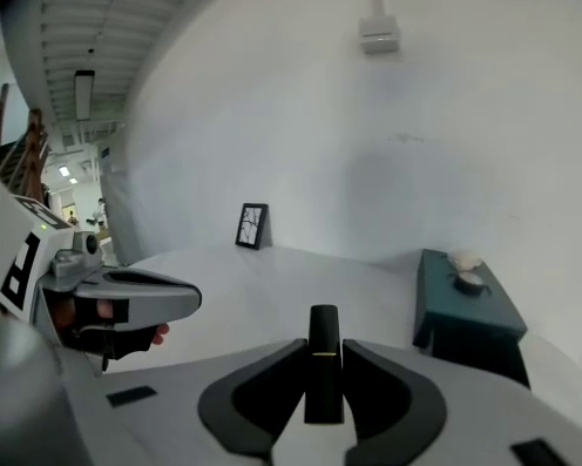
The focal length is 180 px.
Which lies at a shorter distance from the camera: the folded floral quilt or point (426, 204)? Not in view.
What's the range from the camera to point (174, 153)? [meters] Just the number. 0.949
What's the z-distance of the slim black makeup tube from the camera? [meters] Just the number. 0.100
